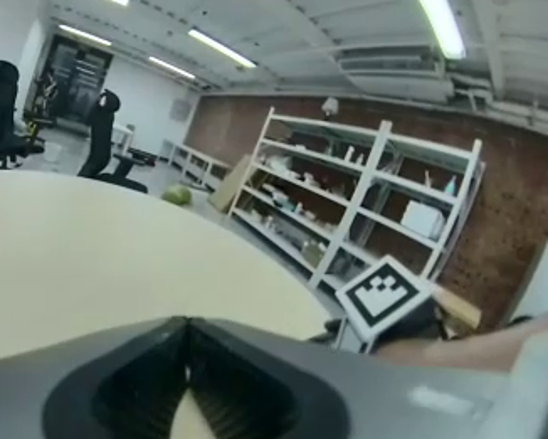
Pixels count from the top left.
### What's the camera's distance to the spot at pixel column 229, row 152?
499.9 centimetres

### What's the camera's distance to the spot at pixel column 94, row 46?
350.1 centimetres

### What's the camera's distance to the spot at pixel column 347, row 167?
299.5 centimetres

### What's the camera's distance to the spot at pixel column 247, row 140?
480.6 centimetres

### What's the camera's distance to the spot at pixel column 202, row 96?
522.8 centimetres

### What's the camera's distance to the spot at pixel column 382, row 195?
302.6 centimetres

